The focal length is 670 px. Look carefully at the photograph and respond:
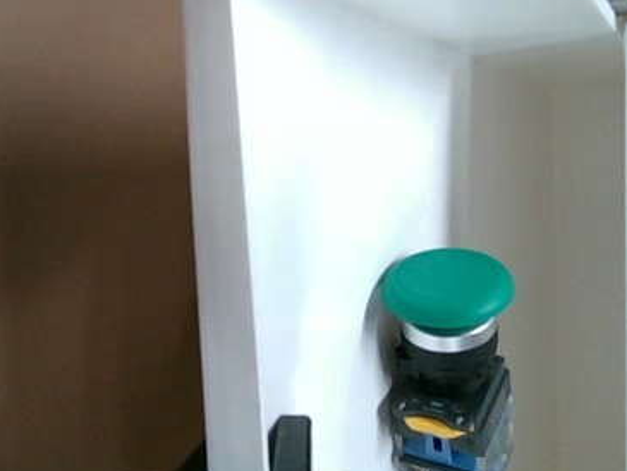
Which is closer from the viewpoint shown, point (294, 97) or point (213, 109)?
point (213, 109)

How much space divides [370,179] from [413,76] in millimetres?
43

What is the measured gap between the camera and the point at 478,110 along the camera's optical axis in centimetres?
26.0

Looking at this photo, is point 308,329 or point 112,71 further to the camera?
point 112,71

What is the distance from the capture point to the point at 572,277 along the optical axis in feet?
0.97

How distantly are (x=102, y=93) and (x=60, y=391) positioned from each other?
9.6 cm

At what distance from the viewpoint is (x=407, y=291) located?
20.6 centimetres

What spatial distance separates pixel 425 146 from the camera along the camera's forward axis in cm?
23.5

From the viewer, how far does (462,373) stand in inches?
8.07

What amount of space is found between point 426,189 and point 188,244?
3.66 inches

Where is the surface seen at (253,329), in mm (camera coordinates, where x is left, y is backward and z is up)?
(12, -130, -18)

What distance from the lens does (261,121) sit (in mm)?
165

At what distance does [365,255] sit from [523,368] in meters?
0.12

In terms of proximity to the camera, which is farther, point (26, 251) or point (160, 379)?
point (160, 379)

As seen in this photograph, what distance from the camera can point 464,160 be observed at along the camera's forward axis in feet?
0.85

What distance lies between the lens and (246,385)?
132 mm

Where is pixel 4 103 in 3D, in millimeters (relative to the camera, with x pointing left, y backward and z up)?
(88, -186, 38)

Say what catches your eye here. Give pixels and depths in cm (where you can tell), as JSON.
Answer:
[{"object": "button", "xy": [447, 296], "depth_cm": 20.2}, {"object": "drawer wall", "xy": [263, 208]}]
